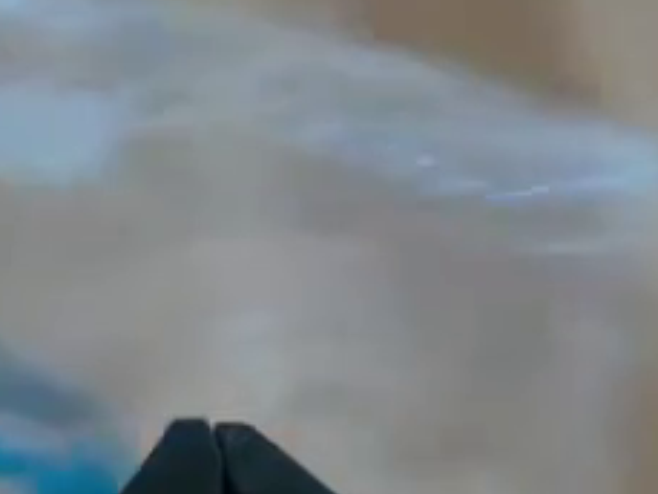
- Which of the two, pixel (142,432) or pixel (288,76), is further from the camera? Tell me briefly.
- That's pixel (288,76).
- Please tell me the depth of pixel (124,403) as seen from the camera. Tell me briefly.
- Around 16.7 cm.
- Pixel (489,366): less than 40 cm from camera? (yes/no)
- Yes.
